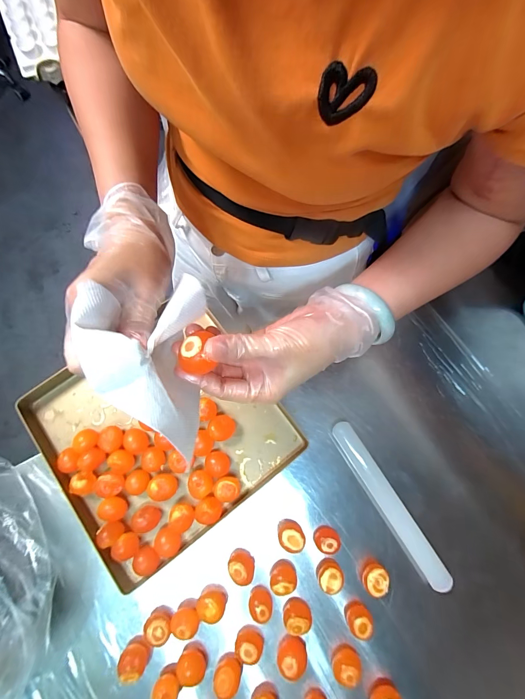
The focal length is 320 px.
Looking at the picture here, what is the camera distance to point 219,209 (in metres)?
0.346

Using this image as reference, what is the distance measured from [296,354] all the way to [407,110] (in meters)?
0.151

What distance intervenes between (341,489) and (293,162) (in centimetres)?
38.0

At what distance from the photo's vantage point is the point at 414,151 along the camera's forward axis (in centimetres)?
18.6

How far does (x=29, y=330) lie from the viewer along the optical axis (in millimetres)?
1375

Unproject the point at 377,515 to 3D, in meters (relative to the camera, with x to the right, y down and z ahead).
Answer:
(0.147, 0.213, 0.410)

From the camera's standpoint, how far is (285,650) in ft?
1.203

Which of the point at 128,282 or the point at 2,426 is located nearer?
the point at 128,282

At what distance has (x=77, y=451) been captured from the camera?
1.331ft

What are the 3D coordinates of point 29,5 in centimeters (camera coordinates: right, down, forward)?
(-95.0, -140.6, 130.4)

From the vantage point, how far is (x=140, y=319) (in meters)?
0.221

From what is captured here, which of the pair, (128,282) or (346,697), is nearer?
(128,282)

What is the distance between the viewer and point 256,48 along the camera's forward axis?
15.8cm

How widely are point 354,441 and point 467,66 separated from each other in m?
0.377

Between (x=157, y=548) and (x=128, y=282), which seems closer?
(x=128, y=282)

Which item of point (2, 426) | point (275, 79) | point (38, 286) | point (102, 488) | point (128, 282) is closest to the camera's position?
point (275, 79)

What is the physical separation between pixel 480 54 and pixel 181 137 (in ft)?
0.852

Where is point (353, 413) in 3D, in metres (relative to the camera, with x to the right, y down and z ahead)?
(0.127, 0.089, 0.445)

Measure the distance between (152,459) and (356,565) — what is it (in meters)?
0.290

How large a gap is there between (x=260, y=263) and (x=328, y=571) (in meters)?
0.374

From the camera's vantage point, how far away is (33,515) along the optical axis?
38.2 cm

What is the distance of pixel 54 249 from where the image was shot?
4.925 ft

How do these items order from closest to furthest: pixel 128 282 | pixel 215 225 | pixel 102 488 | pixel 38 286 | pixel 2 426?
pixel 128 282 → pixel 215 225 → pixel 102 488 → pixel 2 426 → pixel 38 286
